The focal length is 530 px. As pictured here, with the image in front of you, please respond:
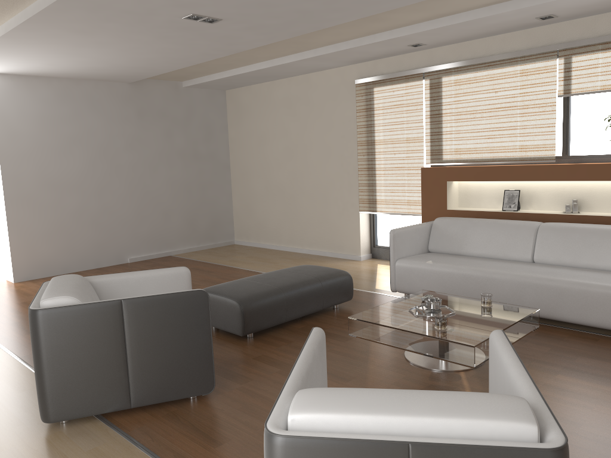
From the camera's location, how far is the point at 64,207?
22.5 ft

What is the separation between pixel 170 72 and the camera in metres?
7.14

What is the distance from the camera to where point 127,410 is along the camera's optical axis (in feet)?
9.70

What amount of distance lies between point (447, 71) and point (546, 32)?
1.06m

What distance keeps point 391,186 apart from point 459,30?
6.59 feet

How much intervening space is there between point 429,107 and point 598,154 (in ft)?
5.86

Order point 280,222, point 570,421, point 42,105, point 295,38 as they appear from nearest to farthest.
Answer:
1. point 570,421
2. point 295,38
3. point 42,105
4. point 280,222

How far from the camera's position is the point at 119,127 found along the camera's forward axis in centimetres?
732

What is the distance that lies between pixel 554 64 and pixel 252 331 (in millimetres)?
3720

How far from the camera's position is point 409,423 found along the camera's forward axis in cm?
133

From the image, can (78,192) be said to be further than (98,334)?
Yes

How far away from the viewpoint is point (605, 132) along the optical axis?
498cm

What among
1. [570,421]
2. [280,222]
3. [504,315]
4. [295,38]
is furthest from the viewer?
[280,222]

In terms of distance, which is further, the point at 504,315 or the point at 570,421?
the point at 504,315

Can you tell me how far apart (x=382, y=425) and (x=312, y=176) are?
6192mm

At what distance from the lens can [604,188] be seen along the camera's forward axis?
4.95m

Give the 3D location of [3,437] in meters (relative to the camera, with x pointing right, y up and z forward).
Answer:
(-1.55, -1.07, 2.72)

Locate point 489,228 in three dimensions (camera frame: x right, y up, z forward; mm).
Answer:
(1721, 3, 4947)

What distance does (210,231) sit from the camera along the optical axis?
850 centimetres

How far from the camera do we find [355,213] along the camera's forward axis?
6.94 meters

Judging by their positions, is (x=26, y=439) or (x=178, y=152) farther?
(x=178, y=152)

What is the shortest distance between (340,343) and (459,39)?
3470mm

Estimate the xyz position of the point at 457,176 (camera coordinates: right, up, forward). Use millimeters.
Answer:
(1649, 571, 5724)
